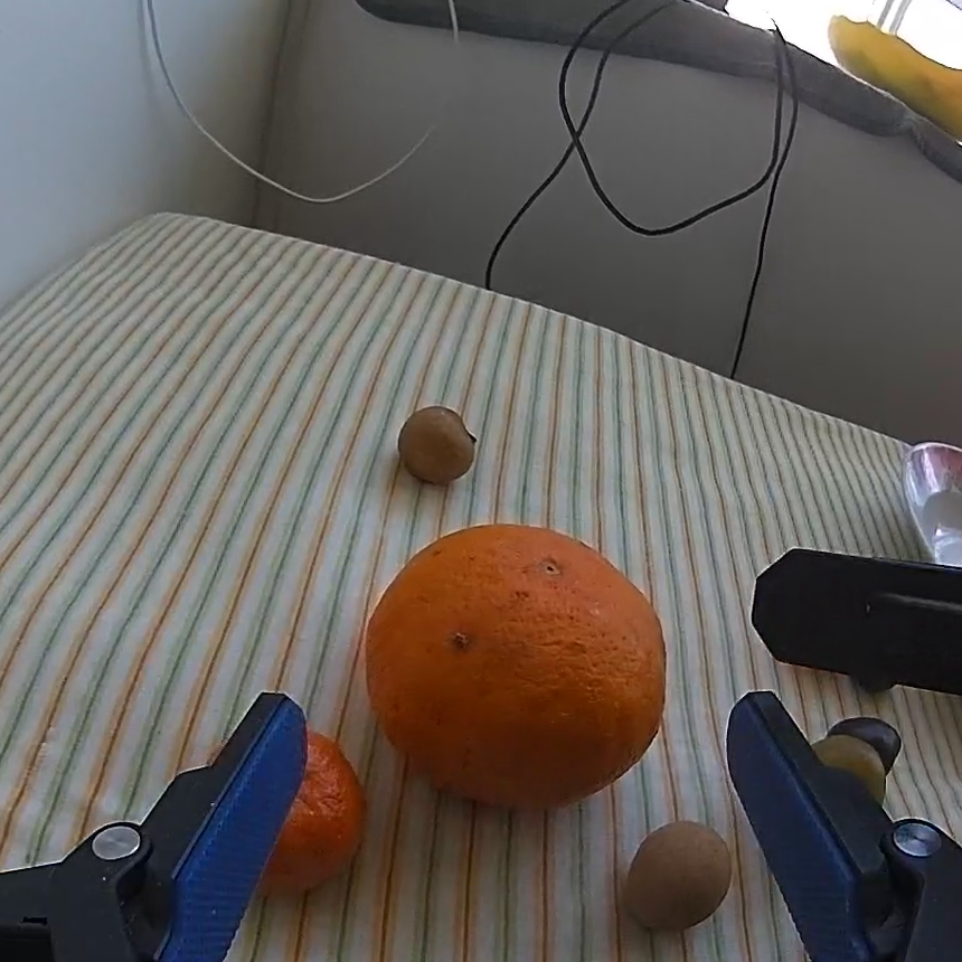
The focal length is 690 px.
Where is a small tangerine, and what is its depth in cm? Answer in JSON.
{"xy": [316, 812], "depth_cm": 12.2}
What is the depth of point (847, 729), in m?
0.191
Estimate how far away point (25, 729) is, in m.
0.132
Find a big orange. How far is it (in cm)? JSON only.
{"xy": [517, 667], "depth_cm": 13.5}
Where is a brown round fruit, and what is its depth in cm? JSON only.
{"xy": [679, 876], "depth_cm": 14.1}
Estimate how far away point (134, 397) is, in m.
0.221
